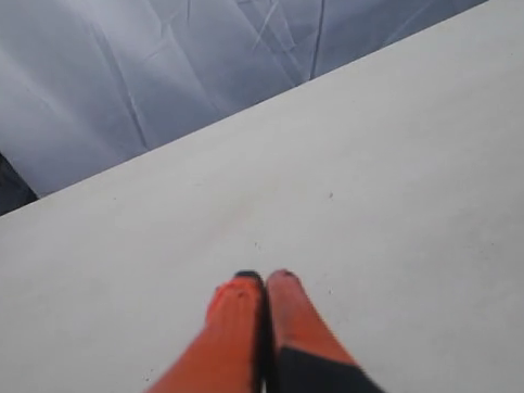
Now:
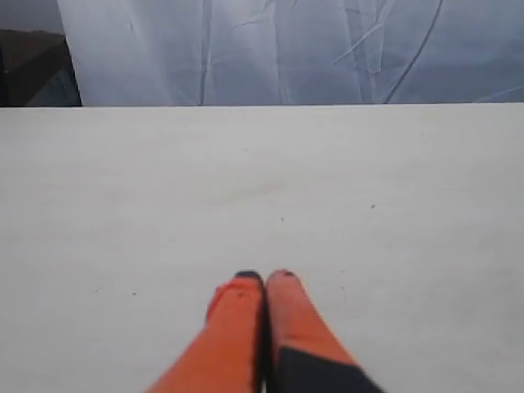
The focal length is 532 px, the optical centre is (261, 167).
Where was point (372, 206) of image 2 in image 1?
[330, 195]
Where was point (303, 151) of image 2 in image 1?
[251, 162]
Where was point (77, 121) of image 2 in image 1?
[34, 218]
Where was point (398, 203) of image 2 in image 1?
[352, 182]
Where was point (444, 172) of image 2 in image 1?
[382, 131]
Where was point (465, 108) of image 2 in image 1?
[382, 53]
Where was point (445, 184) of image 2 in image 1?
[387, 143]
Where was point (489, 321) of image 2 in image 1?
[465, 270]
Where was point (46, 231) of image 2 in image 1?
[45, 349]
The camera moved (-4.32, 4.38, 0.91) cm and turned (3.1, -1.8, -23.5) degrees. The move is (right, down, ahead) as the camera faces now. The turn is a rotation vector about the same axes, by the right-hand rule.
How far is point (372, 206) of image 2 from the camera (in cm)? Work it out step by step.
Same point in image 1: (330, 195)
Lens distortion: small
Corrected for the turn = (330, 195) rotated by (-3.1, 1.8, 23.5) degrees = (324, 252)
Shift in x = 324 - 372 = -48 px
Pixels from centre = 324 - 261 = 63 px
Depth = (focal length * move right - pixels from centre * move ahead) / shift = (532 * (-4.32) - 63 * 0.91) / (-48) = (-2298.24 - 57.33) / (-48) = -2355.57 / (-48) = 49.1 cm
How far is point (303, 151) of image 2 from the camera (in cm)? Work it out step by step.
Same point in image 1: (251, 162)
Lens distortion: small
Corrected for the turn = (251, 162) rotated by (-3.1, 1.8, 23.5) degrees = (264, 190)
Shift in x = 264 - 303 = -39 px
Pixels from centre = 264 - 261 = 3 px
Depth = (focal length * move right - pixels from centre * move ahead) / shift = (532 * (-4.32) - 3 * 0.91) / (-39) = (-2298.24 - 2.73) / (-39) = -2300.97 / (-39) = 59.0 cm
